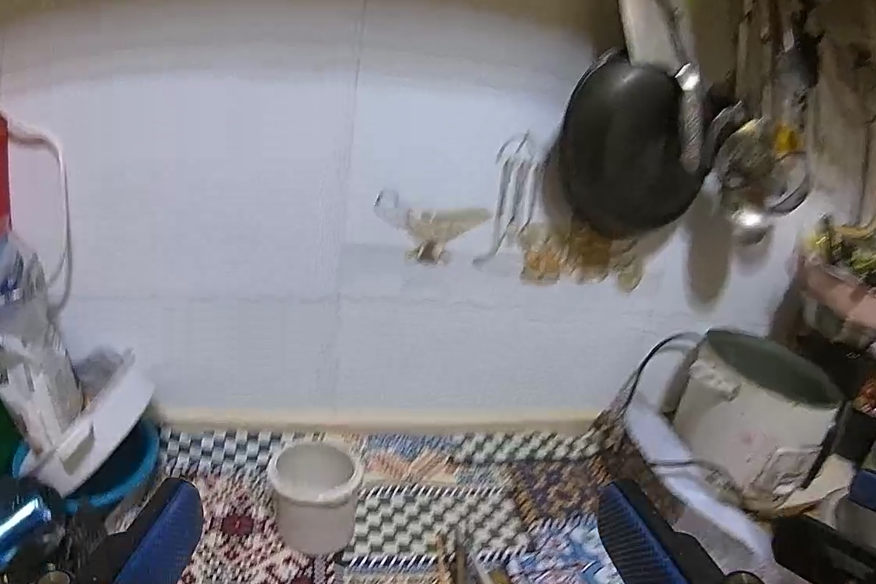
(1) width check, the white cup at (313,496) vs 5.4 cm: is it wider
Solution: yes
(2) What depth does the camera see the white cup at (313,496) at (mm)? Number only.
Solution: 409
